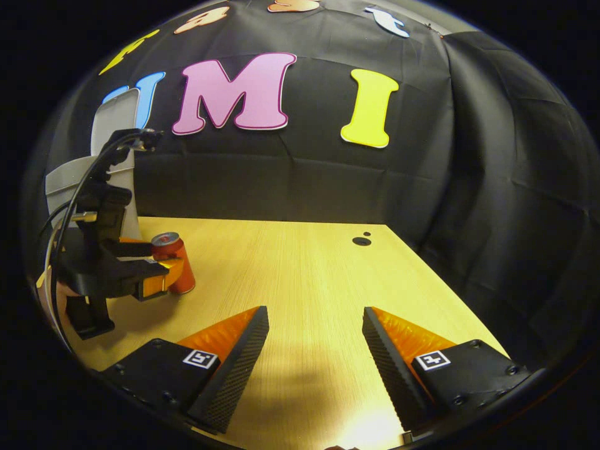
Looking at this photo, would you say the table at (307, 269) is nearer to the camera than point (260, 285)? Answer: nope
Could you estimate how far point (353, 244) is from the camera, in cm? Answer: 53.9 cm
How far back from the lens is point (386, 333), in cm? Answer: 9.8 cm
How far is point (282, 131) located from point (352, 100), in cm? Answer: 22.9 cm
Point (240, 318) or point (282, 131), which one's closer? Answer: point (240, 318)
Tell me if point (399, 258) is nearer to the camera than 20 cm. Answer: nope
